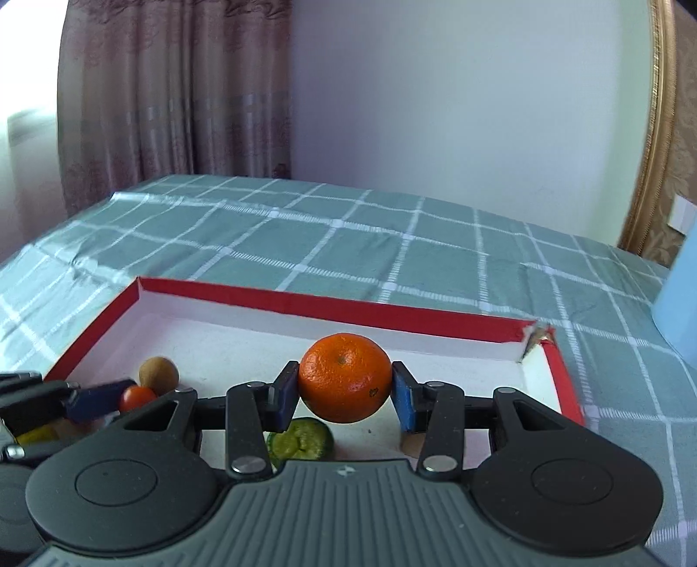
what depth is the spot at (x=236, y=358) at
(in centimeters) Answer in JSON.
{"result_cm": 21.4}
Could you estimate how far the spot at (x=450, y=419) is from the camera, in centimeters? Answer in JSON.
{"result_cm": 7.4}
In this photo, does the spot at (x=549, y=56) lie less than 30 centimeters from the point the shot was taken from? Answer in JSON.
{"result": false}
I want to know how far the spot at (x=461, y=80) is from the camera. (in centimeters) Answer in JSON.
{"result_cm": 78.8}
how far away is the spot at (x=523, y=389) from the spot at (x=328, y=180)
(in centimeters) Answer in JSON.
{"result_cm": 116.4}
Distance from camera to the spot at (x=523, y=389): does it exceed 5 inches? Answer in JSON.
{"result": true}
